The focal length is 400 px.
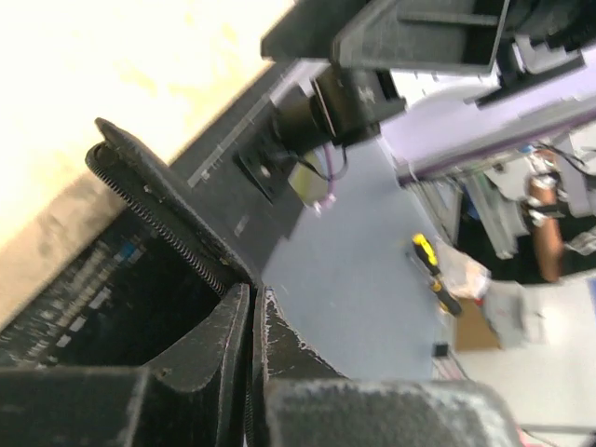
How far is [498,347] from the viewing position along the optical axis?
2607 millimetres

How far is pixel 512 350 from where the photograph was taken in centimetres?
257.9

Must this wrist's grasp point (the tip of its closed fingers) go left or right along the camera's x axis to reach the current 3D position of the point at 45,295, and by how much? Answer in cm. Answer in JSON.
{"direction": "left", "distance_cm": 14.6}

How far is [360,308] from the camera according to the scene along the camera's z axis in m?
0.553

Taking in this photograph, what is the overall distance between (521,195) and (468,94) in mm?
976

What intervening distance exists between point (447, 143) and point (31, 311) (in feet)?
2.281

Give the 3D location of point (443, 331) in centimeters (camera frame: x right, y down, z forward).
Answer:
(27.5, 20.6, 77.0)

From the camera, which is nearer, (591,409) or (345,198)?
(345,198)

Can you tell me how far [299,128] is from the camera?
458 millimetres

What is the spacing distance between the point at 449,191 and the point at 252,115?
730 millimetres

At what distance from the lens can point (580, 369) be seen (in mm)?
2319

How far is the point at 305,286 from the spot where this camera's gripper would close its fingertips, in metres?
0.321

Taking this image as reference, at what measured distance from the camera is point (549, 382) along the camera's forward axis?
2.353 meters

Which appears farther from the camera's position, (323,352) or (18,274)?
(323,352)

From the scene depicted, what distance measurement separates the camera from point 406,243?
735 millimetres

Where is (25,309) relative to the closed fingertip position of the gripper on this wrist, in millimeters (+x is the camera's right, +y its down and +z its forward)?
(-151, 27, 87)

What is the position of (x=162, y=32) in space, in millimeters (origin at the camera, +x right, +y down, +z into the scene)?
(-134, -189, 388)

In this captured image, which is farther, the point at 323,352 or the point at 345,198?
the point at 345,198

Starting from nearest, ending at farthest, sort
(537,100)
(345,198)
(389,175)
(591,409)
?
(345,198)
(537,100)
(389,175)
(591,409)

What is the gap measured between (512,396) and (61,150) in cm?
279.1

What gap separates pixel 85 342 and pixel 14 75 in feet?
0.619

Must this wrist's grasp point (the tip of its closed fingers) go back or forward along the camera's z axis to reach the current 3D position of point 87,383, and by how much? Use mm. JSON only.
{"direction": "back", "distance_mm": 116}

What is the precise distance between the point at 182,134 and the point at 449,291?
2.084 feet

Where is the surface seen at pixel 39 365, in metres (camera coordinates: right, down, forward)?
(-0.157, 0.086, 0.232)

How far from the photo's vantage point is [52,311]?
24.6 centimetres

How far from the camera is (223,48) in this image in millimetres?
461

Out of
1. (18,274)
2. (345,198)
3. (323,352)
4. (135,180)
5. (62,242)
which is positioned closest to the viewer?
(135,180)
